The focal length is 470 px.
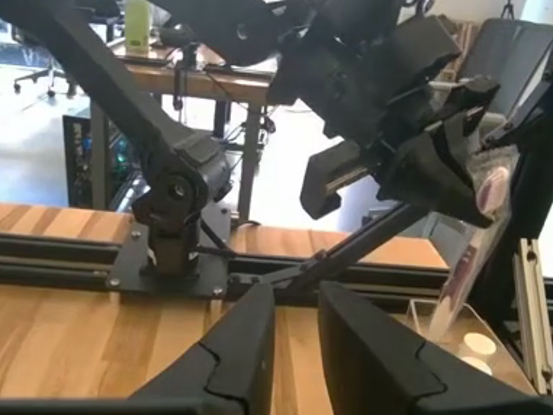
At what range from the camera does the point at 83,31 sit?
44.4 centimetres

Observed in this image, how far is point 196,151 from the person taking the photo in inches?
18.05

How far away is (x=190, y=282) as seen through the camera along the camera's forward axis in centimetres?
49.5

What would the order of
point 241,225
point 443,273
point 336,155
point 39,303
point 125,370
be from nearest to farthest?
point 336,155 < point 125,370 < point 39,303 < point 443,273 < point 241,225

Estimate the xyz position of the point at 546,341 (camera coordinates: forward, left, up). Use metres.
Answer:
(0.464, -0.263, -0.131)

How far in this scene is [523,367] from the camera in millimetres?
473

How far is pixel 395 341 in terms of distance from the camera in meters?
0.07

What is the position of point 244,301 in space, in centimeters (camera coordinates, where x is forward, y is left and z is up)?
(9.3, 0.6, -1.9)

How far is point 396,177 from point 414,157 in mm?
19

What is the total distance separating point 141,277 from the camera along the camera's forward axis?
0.49 metres

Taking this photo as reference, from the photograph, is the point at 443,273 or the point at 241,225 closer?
the point at 443,273

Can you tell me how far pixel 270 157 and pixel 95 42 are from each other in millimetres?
2884

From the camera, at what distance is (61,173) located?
2.81 m

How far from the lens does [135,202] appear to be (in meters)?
0.47

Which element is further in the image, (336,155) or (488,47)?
(488,47)

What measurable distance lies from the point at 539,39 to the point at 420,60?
2.27m

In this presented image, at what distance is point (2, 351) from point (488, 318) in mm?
503

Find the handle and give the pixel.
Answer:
(462, 269)
